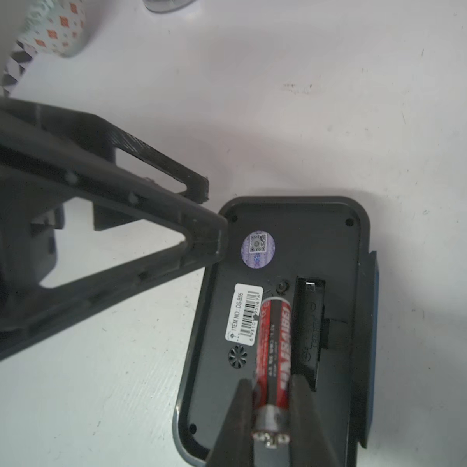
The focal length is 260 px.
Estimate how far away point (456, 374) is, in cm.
14.3
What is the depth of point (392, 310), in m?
0.161
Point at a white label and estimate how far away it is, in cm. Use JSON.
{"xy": [248, 294], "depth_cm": 15.8}
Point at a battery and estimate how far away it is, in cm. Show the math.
Pixel: (273, 334)
Endpoints: (255, 372), (290, 372)
Apparent size = 290 - 255 = 35 px
Physical size ~ 1.2 cm
Depth = focal length * physical size / apparent size = 260 * 1.2 / 35 = 8.9 cm
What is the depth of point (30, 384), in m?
0.230
